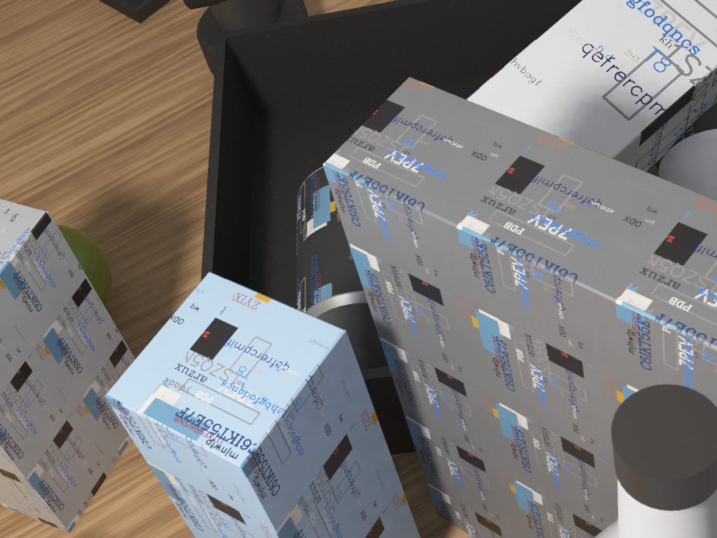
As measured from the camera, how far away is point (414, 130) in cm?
47.4

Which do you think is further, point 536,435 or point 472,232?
point 536,435

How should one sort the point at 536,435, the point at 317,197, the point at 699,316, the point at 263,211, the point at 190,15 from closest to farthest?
the point at 699,316
the point at 536,435
the point at 317,197
the point at 263,211
the point at 190,15

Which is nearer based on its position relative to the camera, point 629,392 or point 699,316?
point 699,316

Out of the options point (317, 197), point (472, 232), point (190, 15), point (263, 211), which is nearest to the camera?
point (472, 232)

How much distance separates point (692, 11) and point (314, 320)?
0.991 feet

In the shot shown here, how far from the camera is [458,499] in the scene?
0.640 meters

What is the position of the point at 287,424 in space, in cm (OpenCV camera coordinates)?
(-2.7, 5.9, 48.6)

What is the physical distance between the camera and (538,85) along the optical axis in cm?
67.1

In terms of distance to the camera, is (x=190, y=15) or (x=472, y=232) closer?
(x=472, y=232)

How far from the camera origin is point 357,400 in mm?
528

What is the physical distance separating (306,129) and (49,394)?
11.69 inches

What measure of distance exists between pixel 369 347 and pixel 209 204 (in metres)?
0.131

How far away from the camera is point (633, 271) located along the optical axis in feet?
1.351

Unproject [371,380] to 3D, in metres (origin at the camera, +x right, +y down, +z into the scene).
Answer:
(0.007, 0.057, 0.653)

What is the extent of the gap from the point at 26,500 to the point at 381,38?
37.9cm

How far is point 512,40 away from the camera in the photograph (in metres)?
0.862

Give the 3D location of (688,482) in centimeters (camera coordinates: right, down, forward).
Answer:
(8.7, 5.6, 33.4)

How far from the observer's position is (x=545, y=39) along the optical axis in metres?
0.680

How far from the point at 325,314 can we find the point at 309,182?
10.0 cm

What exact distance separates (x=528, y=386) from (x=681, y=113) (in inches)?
9.91

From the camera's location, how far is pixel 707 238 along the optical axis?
414 millimetres

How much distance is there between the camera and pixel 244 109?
878mm
